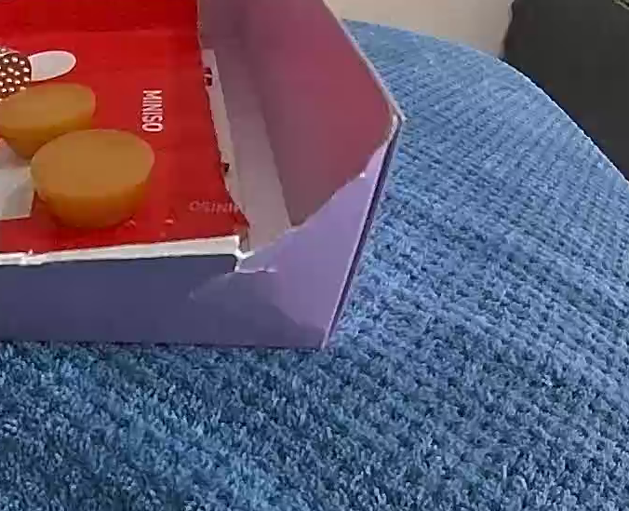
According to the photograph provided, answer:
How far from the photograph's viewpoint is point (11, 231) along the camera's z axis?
0.159 metres

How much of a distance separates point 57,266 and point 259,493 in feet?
0.210

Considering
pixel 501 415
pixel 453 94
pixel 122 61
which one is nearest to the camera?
pixel 501 415

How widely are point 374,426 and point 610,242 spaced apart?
17.5 centimetres

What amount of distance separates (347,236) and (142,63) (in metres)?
0.179

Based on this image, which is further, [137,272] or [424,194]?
[424,194]

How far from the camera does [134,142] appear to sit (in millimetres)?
173

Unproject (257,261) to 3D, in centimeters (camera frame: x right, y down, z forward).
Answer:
(-1.2, 0.1, 11.6)

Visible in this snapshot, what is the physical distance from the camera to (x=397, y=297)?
0.174 metres

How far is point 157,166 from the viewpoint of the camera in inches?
7.66

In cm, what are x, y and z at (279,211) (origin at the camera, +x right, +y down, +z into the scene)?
(-1.1, -1.4, 18.9)

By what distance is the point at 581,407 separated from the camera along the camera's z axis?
160 millimetres

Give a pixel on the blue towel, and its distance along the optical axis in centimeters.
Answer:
[524, 390], 15.8 centimeters

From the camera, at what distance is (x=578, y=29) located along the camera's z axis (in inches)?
46.71

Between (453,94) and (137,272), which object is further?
(453,94)

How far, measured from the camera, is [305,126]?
17.6 centimetres

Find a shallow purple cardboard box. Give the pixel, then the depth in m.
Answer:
[319, 92], 0.161 m

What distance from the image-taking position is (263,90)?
235 mm

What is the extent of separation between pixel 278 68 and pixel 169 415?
0.460ft
